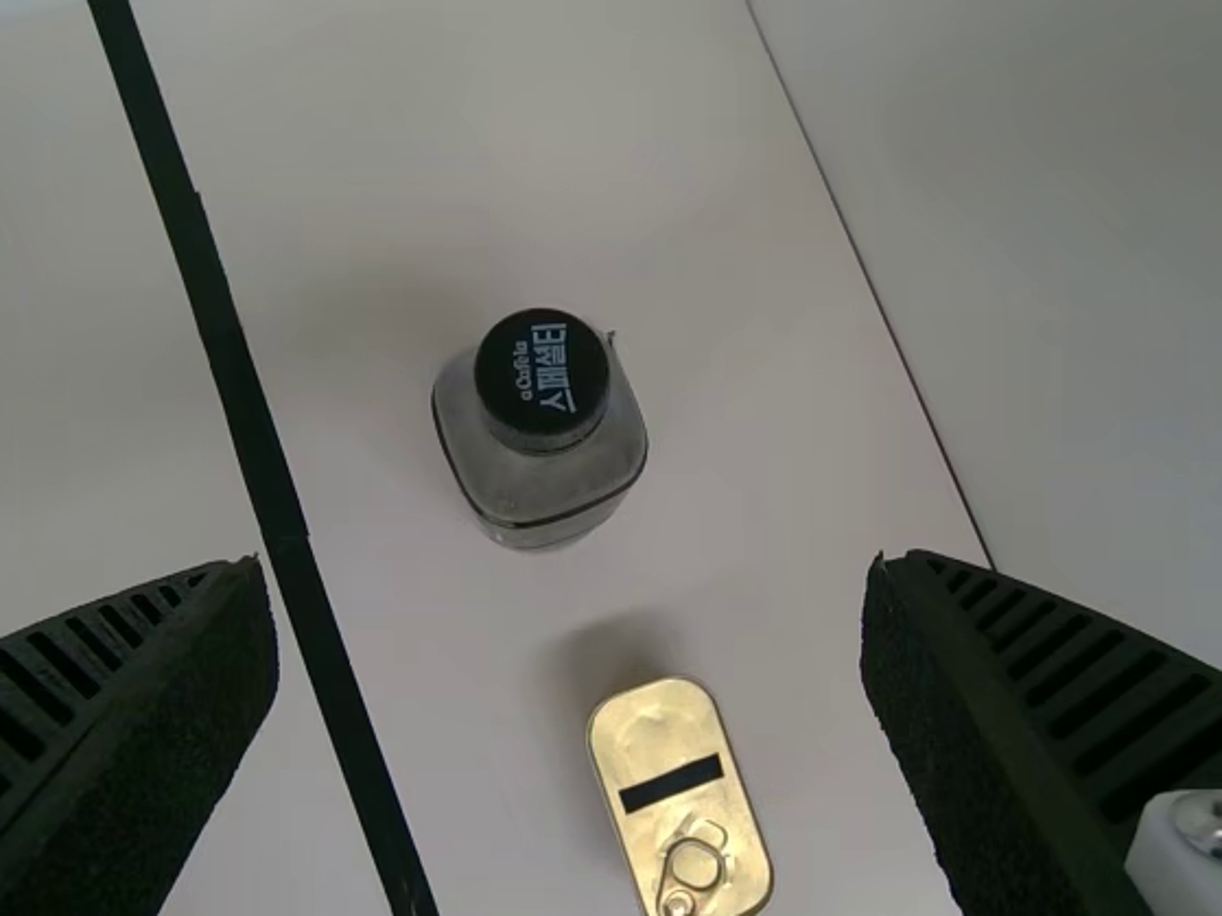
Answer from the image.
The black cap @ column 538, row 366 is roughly 3.8 centimetres across.
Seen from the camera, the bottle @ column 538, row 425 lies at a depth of 24.1 centimetres.
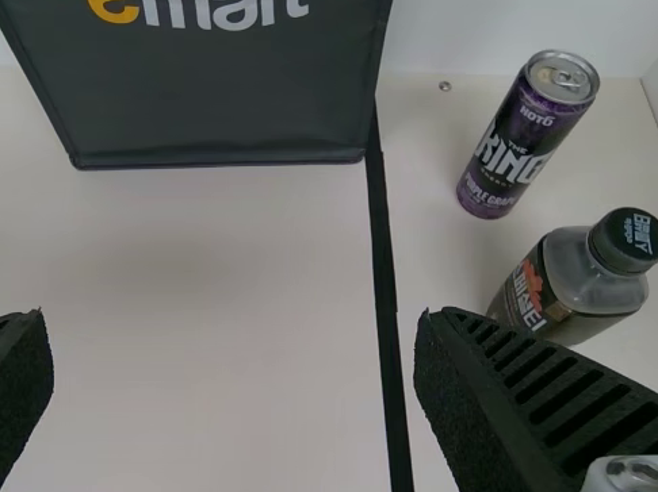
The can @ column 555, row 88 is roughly 5.5 centimetres across.
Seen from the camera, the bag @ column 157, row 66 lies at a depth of 40.3 centimetres.
